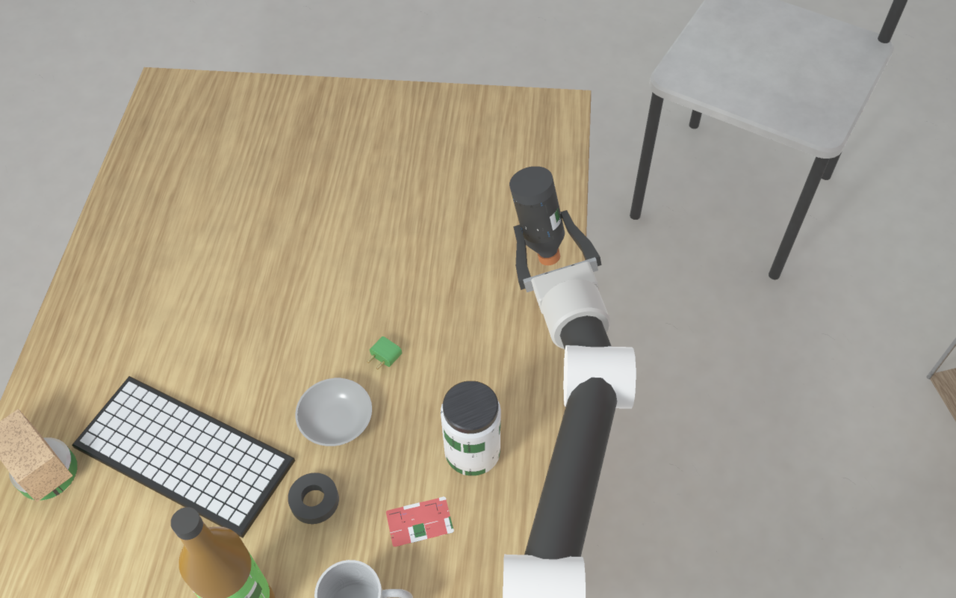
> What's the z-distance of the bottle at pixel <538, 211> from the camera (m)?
1.18
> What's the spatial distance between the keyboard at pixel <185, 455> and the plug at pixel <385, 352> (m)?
0.32
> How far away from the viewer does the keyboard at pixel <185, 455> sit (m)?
1.35
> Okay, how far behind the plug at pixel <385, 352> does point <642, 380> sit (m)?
0.73
